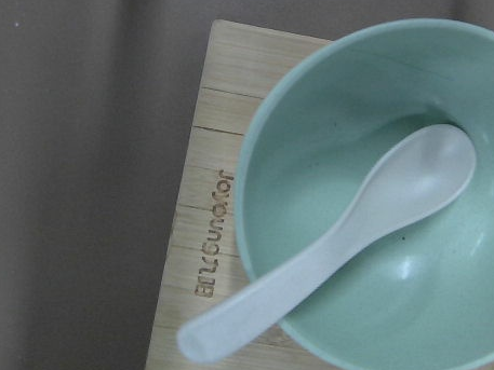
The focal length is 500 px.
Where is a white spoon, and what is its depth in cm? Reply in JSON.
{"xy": [427, 169], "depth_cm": 22.2}
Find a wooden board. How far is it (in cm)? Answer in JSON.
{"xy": [247, 60], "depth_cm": 28.4}
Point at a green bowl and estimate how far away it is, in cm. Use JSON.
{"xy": [453, 288], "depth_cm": 21.9}
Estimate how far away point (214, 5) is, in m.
0.302
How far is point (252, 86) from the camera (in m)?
0.283
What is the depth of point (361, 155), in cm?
23.1
